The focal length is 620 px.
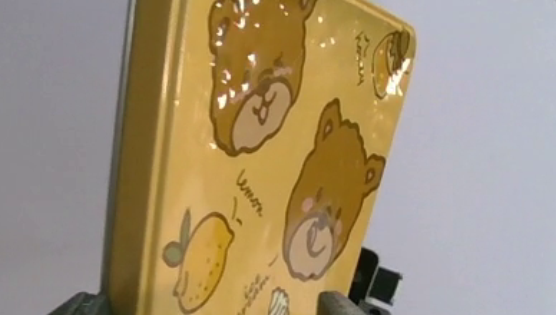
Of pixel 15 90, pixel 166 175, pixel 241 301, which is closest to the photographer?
pixel 166 175

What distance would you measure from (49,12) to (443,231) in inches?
24.17

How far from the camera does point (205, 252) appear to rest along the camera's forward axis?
156 millimetres

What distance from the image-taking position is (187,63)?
0.134 meters

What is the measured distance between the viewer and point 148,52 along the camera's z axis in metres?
0.132

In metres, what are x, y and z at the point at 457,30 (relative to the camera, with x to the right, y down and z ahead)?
(0.240, -0.168, 0.853)

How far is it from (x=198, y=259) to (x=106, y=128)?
70.4 cm

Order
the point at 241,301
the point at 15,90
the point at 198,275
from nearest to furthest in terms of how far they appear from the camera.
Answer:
the point at 198,275 → the point at 241,301 → the point at 15,90

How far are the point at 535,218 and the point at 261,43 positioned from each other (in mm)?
771

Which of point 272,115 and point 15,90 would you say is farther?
point 15,90

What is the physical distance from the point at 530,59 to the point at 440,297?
34.1cm

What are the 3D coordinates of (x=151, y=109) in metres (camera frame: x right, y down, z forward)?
(-0.027, -0.010, 0.132)

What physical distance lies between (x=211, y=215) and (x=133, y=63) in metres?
0.043

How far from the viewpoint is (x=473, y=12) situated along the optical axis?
2.804 ft

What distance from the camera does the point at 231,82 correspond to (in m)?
0.150

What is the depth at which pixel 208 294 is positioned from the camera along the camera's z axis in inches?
6.39

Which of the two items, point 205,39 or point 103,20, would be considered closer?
point 205,39

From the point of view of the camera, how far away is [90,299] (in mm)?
130

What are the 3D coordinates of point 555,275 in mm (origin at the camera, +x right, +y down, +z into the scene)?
(370, 159, 832)

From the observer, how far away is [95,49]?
0.838m

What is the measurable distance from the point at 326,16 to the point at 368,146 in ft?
0.257

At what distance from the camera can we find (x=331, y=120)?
21.2cm

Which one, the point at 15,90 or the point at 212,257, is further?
the point at 15,90
